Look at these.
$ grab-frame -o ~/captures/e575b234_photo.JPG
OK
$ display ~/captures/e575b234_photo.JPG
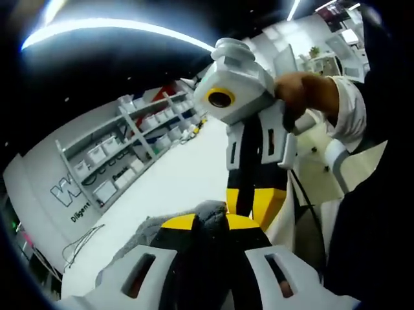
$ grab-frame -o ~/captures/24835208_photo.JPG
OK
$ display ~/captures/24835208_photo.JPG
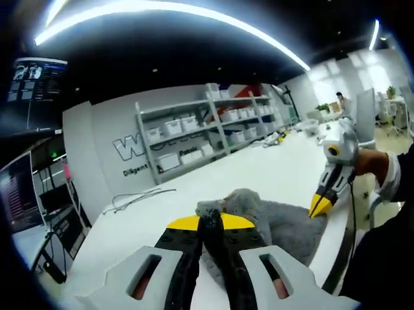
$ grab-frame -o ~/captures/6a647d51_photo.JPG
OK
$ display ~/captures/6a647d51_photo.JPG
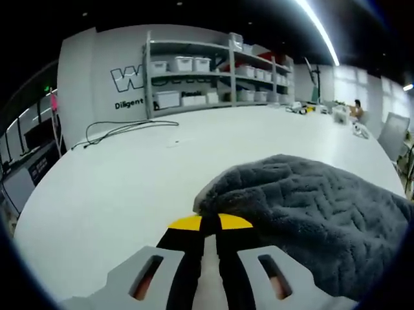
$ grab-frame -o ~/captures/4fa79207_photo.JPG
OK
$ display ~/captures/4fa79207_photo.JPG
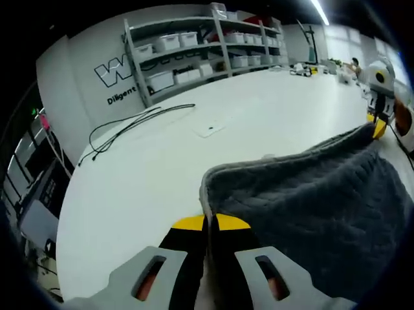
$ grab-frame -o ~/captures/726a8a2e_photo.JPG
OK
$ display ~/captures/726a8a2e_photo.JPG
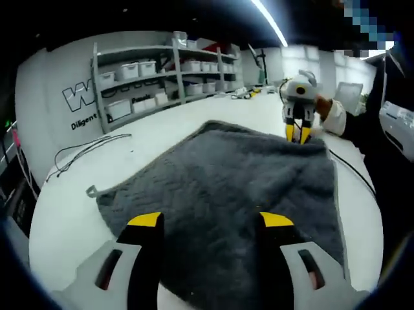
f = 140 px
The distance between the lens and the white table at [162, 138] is 1.4 ft.
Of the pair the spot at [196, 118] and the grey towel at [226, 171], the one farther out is the spot at [196, 118].
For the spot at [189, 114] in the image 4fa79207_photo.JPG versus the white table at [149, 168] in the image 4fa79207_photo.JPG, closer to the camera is the white table at [149, 168] in the image 4fa79207_photo.JPG.
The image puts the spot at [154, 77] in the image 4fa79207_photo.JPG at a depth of 5.6 ft.
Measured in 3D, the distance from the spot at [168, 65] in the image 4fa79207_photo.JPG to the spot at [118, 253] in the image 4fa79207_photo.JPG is 8.9 ft.
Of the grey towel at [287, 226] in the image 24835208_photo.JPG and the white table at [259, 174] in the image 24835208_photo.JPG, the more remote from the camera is the white table.
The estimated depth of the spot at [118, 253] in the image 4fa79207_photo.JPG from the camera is 0.4 ft.
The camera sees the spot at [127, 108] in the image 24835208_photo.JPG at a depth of 8.1 ft.
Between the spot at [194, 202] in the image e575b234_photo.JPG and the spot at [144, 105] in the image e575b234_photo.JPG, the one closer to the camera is the spot at [194, 202] in the image e575b234_photo.JPG.
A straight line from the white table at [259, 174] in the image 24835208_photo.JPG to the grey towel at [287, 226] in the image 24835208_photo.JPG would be 1.3 ft long.
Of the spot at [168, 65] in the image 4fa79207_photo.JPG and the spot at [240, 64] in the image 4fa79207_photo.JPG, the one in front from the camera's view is the spot at [168, 65] in the image 4fa79207_photo.JPG.
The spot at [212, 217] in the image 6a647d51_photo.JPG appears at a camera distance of 0.4 ft.
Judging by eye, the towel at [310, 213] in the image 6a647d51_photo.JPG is 0.3 ft from the camera.
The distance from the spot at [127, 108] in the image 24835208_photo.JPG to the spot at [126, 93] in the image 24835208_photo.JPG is 1.3 ft.
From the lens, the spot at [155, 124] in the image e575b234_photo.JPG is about 9.6 ft away.
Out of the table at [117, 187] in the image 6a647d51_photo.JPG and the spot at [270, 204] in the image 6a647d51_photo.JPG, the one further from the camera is the table at [117, 187] in the image 6a647d51_photo.JPG.
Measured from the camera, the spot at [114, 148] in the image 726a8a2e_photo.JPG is 1.4 ft away.
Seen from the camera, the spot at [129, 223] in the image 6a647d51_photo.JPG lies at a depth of 0.4 ft.
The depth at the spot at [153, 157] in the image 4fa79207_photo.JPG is 0.9 ft.
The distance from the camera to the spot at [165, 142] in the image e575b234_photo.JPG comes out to 10.2 ft.
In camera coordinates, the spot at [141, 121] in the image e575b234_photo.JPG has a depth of 9.9 ft.
